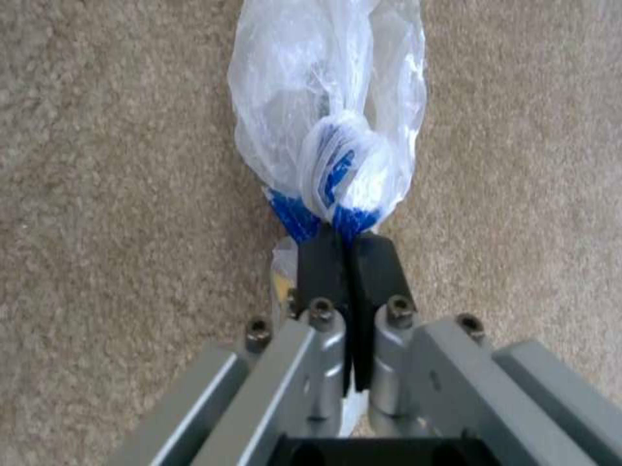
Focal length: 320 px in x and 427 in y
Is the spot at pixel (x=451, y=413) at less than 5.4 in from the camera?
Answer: yes
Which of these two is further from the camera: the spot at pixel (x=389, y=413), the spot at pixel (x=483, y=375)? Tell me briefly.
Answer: The spot at pixel (x=389, y=413) sits farther back.
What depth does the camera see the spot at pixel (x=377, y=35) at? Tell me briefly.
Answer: The spot at pixel (x=377, y=35) sits about 5 in away.
